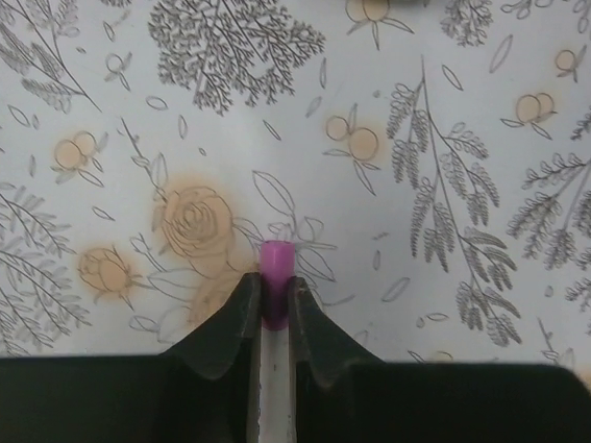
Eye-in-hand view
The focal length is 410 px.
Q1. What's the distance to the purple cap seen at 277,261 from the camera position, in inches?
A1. 5.7

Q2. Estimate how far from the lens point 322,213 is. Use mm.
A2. 151

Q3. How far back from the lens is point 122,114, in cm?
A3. 14.4

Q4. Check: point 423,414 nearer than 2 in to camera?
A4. Yep

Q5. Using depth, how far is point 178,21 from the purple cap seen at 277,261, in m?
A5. 0.090

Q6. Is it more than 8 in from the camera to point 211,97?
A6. Nope

